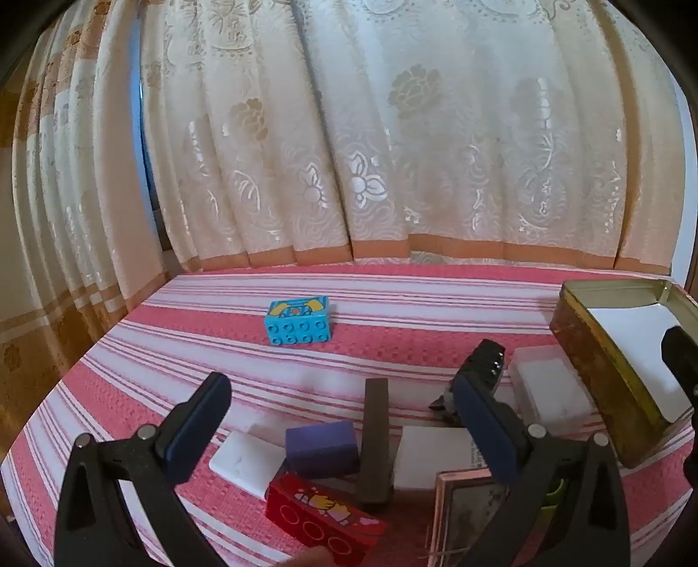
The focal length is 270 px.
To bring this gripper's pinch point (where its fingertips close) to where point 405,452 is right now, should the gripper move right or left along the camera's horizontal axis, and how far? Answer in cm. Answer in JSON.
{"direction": "right", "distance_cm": 3.6}

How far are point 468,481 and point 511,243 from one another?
38.0cm

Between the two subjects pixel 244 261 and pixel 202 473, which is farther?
pixel 244 261

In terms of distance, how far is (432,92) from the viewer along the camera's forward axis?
0.264 metres

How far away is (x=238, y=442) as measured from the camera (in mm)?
148

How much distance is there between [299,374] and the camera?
0.231 meters

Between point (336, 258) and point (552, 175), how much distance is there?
378mm

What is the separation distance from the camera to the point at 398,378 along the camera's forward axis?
0.214 m

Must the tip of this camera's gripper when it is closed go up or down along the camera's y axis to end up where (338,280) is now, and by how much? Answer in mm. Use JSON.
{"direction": "up", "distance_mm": 60}

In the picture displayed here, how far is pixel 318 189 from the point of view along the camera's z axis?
36.9 cm

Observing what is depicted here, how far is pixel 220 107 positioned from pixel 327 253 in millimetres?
313

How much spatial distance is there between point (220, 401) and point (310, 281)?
31.2 centimetres

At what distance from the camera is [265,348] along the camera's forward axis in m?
0.269

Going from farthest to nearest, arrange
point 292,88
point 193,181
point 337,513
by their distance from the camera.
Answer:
1. point 193,181
2. point 292,88
3. point 337,513

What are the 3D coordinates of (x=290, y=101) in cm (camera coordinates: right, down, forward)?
(-7.0, -27.2, 29.1)

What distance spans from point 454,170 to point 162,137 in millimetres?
521

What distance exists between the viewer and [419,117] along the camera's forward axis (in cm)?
30.2

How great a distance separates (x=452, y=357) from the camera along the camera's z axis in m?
0.224

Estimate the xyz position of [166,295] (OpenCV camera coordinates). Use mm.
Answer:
(-331, -5, 428)

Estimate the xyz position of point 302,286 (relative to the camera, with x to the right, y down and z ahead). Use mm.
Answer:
(-56, -17, 384)

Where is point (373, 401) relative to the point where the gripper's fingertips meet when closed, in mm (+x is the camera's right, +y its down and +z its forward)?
(22, 33, 36)

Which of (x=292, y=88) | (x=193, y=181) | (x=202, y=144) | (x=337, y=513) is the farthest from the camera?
(x=193, y=181)

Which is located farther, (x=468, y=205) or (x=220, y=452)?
(x=468, y=205)

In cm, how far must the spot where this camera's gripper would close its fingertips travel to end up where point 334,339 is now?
13.9

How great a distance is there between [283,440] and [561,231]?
1.551ft

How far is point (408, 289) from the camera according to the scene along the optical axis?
34.0cm

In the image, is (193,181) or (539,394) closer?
(539,394)
